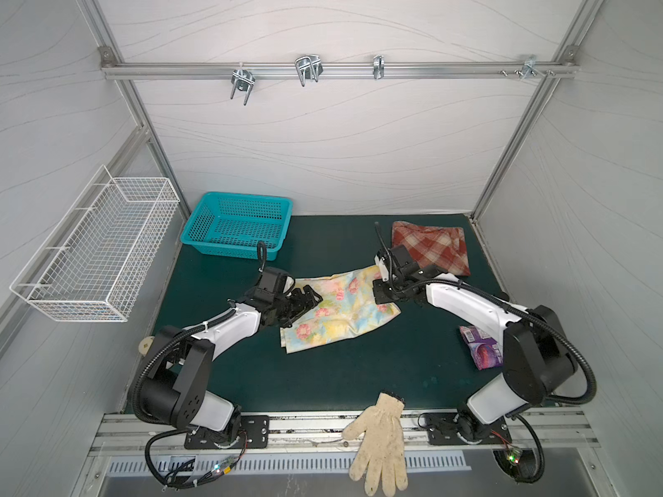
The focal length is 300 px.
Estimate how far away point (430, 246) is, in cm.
110.5
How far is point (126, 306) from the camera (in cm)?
60.1
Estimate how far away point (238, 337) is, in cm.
59.0
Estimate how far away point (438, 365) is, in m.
0.87
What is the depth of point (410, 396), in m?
0.80
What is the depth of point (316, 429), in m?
0.77
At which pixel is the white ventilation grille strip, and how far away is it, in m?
(415, 460), 0.720 m
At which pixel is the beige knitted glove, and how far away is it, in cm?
(380, 455), 71.9 cm
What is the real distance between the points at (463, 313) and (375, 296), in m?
0.28
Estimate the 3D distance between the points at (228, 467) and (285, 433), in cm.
14.6
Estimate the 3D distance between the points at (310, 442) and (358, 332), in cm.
30.3
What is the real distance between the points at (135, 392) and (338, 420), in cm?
51.5
